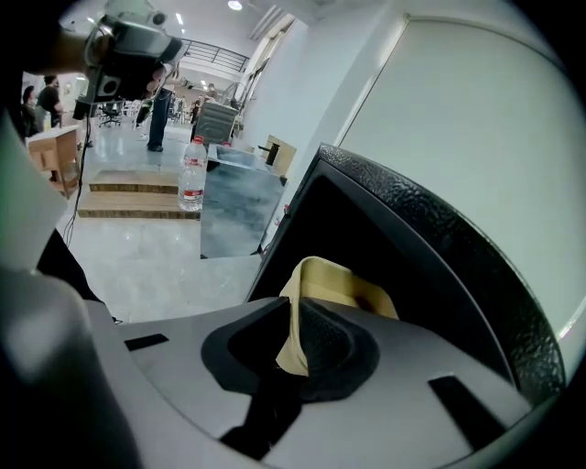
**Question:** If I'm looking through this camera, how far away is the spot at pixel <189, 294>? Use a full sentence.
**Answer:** Measured from the camera, the spot at pixel <189, 294> is 82.5 cm away.

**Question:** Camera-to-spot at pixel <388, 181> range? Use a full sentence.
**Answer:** The range from the camera to the spot at pixel <388, 181> is 7.9 cm.

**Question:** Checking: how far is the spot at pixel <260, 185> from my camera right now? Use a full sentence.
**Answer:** The spot at pixel <260, 185> sits 90.2 cm from the camera.

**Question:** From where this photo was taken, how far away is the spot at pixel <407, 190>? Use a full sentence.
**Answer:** The estimated depth of the spot at pixel <407, 190> from the camera is 6.7 cm.

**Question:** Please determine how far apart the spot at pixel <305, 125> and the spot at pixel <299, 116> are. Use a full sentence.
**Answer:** A string stretched from the spot at pixel <305, 125> to the spot at pixel <299, 116> would measure 14.5 cm.

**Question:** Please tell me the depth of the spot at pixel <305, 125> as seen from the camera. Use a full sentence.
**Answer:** From where the picture was taken, the spot at pixel <305, 125> is about 87.5 cm away.

